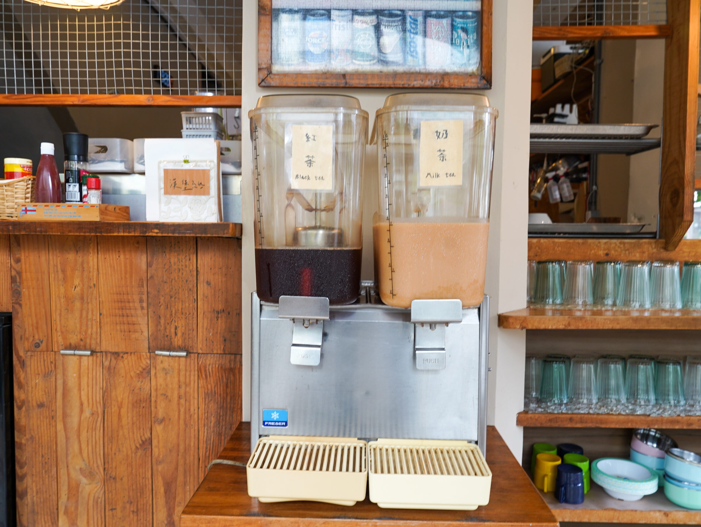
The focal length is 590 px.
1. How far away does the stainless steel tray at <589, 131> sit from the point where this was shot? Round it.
The camera is 150 cm from the stainless steel tray at <589, 131>.
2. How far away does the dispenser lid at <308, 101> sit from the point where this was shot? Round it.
The camera is 100 cm from the dispenser lid at <308, 101>.
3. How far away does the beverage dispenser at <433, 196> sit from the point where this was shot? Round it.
The camera is 102 cm from the beverage dispenser at <433, 196>.
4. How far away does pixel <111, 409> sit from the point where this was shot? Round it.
The camera is 149 cm from pixel <111, 409>.
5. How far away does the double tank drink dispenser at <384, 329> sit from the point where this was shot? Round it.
The camera is 103 cm from the double tank drink dispenser at <384, 329>.
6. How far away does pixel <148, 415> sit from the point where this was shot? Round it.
The camera is 149 cm from pixel <148, 415>.
